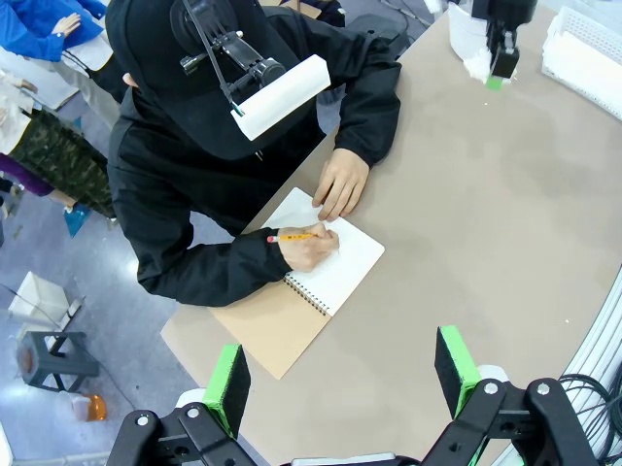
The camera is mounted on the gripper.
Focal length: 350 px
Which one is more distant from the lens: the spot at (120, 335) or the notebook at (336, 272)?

I think the spot at (120, 335).

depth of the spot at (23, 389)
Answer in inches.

Somewhere near 73.9in.

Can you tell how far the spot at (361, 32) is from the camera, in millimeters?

Its depth is about 619mm.

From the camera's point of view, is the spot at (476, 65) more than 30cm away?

Yep.

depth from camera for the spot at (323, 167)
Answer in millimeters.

Approximately 653mm.

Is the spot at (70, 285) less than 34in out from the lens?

Nope.

